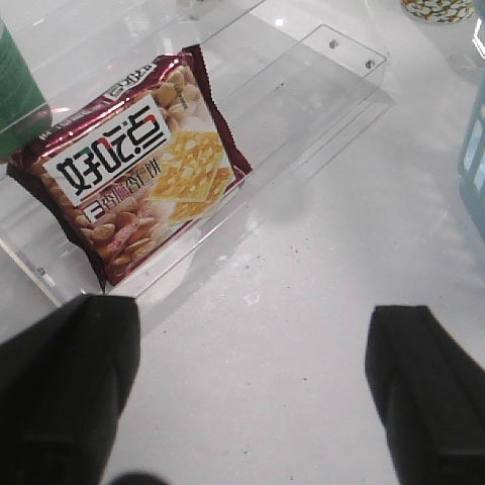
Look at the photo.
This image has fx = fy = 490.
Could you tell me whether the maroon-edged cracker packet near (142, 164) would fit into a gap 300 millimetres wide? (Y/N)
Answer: Y
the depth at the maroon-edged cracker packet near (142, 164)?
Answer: Around 33.0 centimetres.
